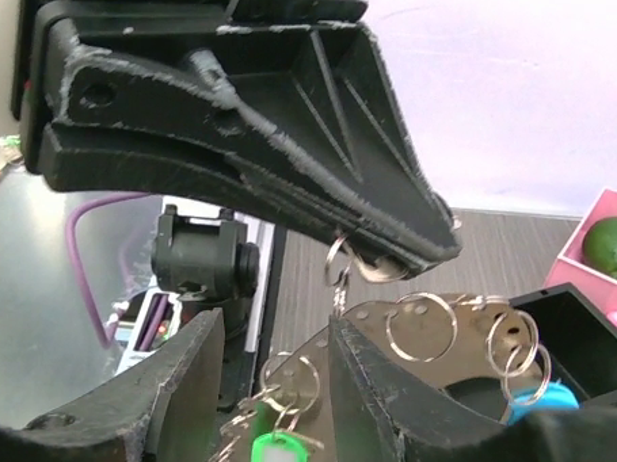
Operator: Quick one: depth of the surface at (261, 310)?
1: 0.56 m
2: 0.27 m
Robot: 1
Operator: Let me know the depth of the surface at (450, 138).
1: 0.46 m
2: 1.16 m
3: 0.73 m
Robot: 3
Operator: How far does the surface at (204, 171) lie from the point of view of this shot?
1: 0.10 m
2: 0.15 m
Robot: 2
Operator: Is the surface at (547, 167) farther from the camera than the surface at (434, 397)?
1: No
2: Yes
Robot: 2
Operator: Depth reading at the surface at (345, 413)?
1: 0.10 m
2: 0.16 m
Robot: 1
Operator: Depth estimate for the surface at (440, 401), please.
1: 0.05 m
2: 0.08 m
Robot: 2
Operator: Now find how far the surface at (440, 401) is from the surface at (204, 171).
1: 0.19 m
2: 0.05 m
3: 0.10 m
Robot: 3
